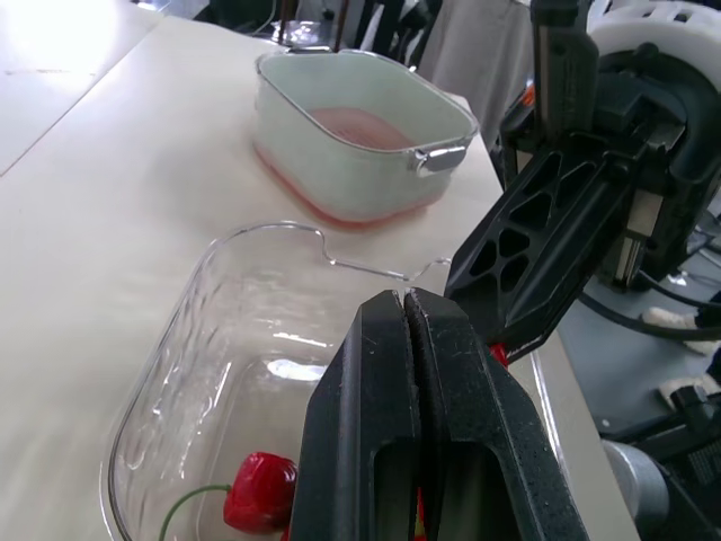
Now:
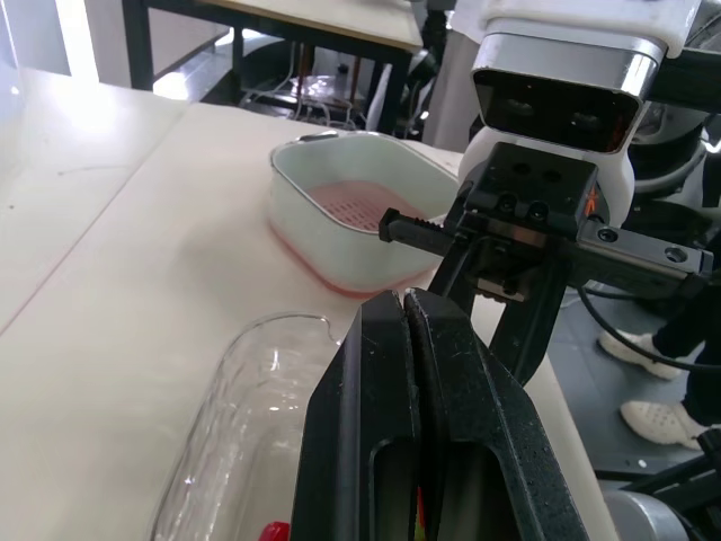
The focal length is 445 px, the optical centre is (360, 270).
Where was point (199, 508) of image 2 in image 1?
[171, 437]
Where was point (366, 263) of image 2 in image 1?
[362, 187]
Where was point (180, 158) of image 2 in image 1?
[153, 71]
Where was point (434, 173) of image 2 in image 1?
[435, 100]
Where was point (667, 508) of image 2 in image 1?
[647, 457]
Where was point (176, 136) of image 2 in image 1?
[148, 49]
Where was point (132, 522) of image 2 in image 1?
[91, 449]
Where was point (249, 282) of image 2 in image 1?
[230, 203]
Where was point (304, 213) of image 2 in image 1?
[295, 127]
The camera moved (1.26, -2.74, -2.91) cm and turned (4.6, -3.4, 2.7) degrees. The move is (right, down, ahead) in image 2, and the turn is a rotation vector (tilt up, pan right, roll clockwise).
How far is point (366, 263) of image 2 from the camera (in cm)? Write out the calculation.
In image 1: (362, 187)
Lens distortion: small
With the camera's turn undone = (362, 187) rotated by (-4.6, 3.4, -2.7) degrees = (385, 223)
Disparity in y = 223 - 263 = -40 px
Pixels from centre = 223 - 270 = -47 px
Depth = (focal length × move down - pixels from centre × move ahead) / disparity = (445 × (-2.74) - (-47) × (-2.91)) / (-40) = (-1219.3 - 136.77) / (-40) = -1356.07 / (-40) = 33.9 cm
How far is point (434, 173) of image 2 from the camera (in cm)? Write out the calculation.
In image 1: (435, 100)
Lens distortion: small
With the camera's turn undone = (435, 100) rotated by (-4.6, 3.4, -2.7) degrees = (453, 134)
Disparity in y = 134 - 173 = -39 px
Pixels from centre = 134 - 270 = -136 px
Depth = (focal length × move down - pixels from centre × move ahead) / disparity = (445 × (-2.74) - (-136) × (-2.91)) / (-39) = (-1219.3 - 395.76) / (-39) = -1615.06 / (-39) = 41.4 cm
